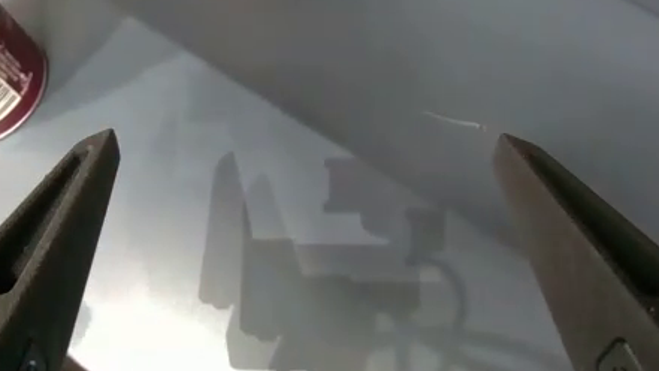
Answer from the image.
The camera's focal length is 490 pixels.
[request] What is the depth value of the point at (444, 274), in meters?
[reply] I'd say 0.229 meters.
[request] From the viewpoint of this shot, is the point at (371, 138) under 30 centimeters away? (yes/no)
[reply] Yes
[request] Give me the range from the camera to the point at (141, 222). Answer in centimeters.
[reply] It's roughly 21.8 centimeters from the lens.
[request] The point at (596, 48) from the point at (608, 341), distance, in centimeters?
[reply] It comes to 21.9 centimeters.
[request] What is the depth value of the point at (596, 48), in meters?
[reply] Approximately 0.262 meters.
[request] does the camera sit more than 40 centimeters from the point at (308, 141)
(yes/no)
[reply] No
